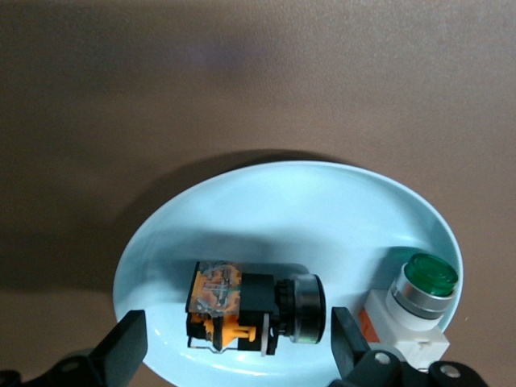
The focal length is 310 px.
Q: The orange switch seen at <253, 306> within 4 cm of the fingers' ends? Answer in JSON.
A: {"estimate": true}
